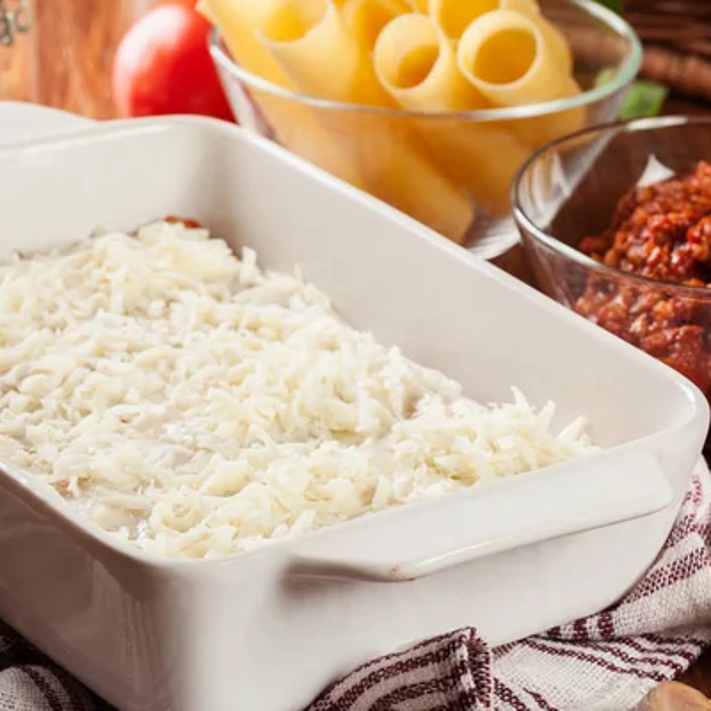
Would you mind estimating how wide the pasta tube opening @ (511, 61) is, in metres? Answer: about 0.026 m
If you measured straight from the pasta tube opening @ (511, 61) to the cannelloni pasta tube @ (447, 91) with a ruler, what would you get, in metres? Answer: about 0.030 m
